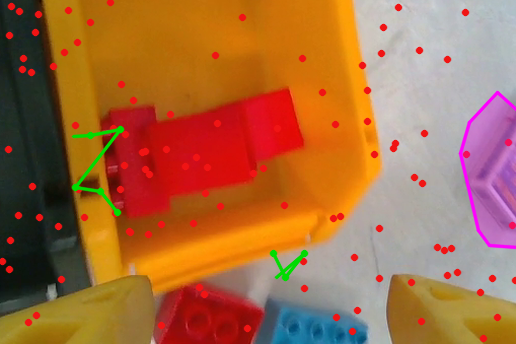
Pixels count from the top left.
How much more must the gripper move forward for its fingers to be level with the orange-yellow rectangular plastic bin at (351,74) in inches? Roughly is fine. Around 4in.
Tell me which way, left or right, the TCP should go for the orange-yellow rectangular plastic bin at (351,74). Right.
